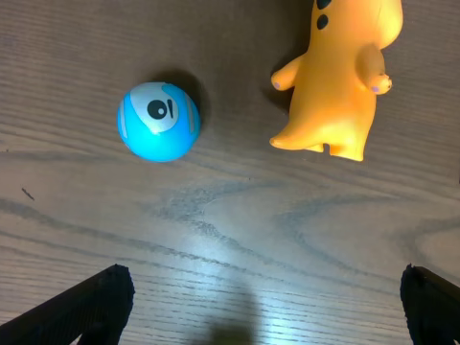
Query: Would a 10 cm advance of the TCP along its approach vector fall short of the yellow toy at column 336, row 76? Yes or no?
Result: yes
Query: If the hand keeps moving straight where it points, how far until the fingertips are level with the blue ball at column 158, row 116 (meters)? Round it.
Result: 0.13 m
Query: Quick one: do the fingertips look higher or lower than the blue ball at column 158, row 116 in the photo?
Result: lower
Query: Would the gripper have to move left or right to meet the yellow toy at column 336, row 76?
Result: right
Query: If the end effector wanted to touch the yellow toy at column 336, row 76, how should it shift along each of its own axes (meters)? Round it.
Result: 0.05 m to the right; 0.04 m up; 0.15 m forward
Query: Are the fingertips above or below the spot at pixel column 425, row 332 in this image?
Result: above
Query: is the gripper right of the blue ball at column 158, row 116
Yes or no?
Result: yes
